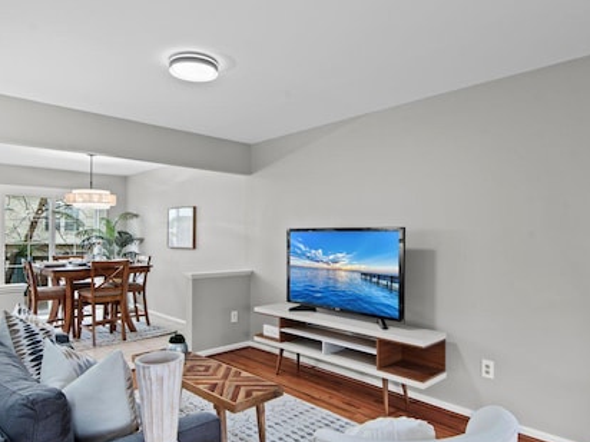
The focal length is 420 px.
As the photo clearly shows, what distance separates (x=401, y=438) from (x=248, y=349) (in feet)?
11.6

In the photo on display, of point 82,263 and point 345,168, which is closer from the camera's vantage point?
point 345,168

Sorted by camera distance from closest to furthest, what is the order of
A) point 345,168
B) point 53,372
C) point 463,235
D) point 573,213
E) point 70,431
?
1. point 70,431
2. point 53,372
3. point 573,213
4. point 463,235
5. point 345,168

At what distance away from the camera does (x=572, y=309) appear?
2550 millimetres

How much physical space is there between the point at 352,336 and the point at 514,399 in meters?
1.20

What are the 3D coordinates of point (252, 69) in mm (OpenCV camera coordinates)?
(-277, -982, 2761)

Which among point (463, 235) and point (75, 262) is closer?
point (463, 235)

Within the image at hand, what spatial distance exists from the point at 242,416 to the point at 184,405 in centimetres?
50

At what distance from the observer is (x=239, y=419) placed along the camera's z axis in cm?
288

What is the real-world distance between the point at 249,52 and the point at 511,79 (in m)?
1.74

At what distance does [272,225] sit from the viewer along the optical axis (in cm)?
453

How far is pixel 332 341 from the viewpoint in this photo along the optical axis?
3307 millimetres

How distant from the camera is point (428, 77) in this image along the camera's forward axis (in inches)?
114

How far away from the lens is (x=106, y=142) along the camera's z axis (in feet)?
11.8

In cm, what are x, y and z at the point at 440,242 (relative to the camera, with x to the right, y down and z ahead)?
(108, 16, 316)

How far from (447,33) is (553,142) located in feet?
3.33

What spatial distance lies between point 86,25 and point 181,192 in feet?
13.6

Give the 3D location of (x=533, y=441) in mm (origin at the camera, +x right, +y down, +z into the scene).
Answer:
(1497, 1390, 2635)

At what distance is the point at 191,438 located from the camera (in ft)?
5.29

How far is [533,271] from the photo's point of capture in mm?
2710

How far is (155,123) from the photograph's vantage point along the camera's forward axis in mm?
3913

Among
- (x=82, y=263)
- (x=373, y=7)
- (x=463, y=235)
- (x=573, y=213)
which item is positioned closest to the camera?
(x=373, y=7)

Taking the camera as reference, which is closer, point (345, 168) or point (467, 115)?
point (467, 115)
